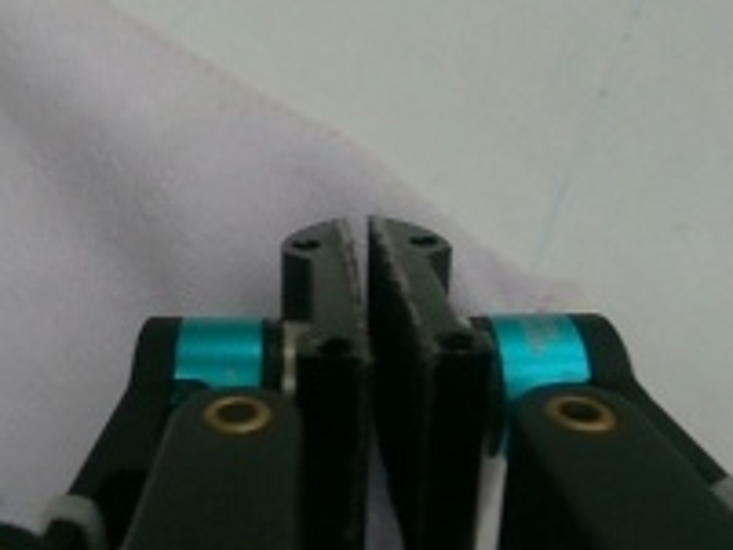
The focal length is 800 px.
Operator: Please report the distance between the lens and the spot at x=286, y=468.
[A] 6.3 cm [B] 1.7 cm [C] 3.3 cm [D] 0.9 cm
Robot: A
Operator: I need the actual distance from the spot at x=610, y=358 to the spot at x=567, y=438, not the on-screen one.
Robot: 1.6 cm
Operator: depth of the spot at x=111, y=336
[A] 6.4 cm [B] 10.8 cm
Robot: B
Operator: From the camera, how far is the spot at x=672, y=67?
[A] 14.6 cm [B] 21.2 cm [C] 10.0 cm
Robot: A
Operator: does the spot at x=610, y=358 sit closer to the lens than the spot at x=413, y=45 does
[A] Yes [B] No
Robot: A
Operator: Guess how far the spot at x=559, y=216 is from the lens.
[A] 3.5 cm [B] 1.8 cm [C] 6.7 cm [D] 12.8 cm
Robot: D
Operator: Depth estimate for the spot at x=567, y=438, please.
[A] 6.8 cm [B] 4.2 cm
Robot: A
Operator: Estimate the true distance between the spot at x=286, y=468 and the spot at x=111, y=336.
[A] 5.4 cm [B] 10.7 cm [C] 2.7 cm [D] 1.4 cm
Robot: A
